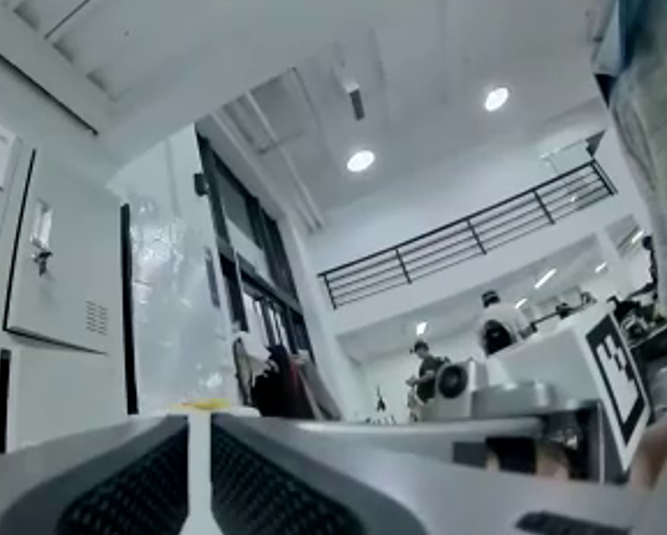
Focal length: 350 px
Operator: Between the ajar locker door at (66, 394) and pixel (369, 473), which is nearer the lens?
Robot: Pixel (369, 473), it seems.
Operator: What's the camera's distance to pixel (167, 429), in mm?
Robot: The camera is 90 millimetres from pixel (167, 429).
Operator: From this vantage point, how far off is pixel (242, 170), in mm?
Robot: About 4974 millimetres from the camera.
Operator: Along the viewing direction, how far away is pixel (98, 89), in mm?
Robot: 1380 millimetres, roughly.
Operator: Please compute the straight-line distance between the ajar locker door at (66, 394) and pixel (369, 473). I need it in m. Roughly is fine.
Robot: Somewhere around 0.58 metres.
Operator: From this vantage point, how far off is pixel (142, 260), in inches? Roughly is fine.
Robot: Maybe 33 inches.
